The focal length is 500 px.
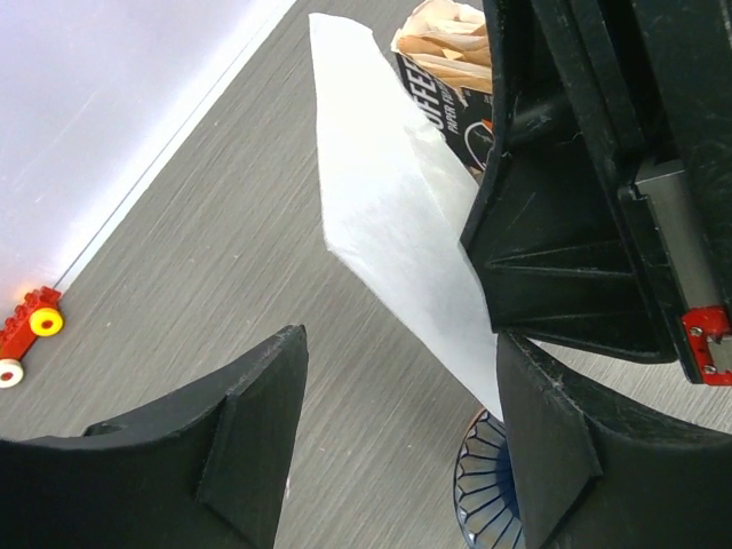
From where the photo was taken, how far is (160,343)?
0.514 metres

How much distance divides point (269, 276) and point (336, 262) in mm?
71

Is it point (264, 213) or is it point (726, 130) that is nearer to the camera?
point (726, 130)

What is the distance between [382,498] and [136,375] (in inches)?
10.81

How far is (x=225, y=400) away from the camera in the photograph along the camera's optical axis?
0.090m

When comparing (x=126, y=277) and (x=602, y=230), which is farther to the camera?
(x=126, y=277)

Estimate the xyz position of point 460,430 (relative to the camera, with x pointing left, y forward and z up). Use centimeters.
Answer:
(-8.0, 41.2, -13.2)

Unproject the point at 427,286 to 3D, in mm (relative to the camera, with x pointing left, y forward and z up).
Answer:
(-20, 155, -4)

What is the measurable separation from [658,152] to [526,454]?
68 millimetres

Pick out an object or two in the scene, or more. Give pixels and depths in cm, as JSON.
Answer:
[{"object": "filter", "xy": [392, 217], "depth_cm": 14.9}]

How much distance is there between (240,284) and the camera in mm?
507

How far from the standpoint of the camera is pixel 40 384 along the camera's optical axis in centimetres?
53.9

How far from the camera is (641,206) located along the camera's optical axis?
0.084 meters

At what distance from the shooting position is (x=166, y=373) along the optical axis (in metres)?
0.503

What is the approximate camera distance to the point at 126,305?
53.6 centimetres

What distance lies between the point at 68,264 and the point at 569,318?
1.910 ft

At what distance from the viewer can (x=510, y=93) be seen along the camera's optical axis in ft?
0.328
